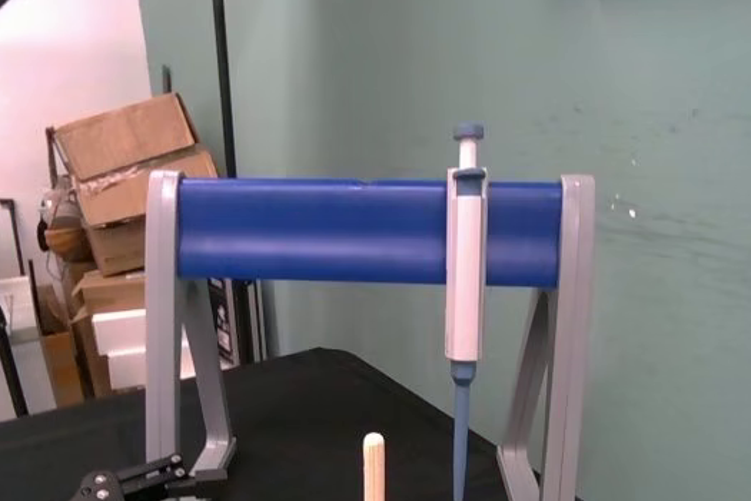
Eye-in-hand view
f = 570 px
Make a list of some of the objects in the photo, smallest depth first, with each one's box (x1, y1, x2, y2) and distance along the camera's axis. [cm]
- cardboard box: [54, 94, 216, 226], 154.7 cm
- cardboard box: [74, 271, 144, 316], 156.3 cm
- cardboard box: [86, 218, 144, 276], 160.8 cm
- cardboard box: [72, 308, 113, 398], 185.4 cm
- cardboard box: [41, 331, 84, 408], 195.9 cm

